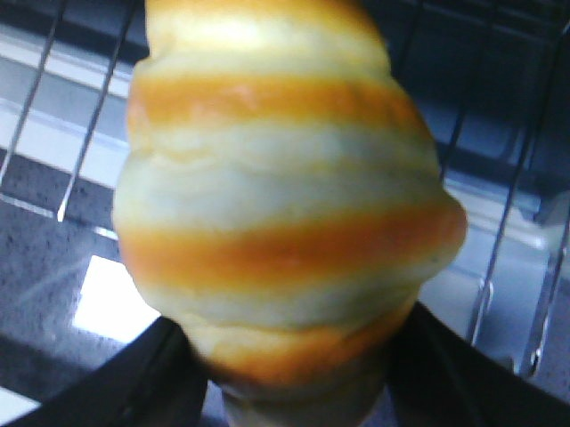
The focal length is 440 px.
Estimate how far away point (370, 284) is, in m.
0.07
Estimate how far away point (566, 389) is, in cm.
21.0
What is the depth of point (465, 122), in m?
0.19
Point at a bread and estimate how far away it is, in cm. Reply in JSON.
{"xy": [286, 217], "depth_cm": 7.1}
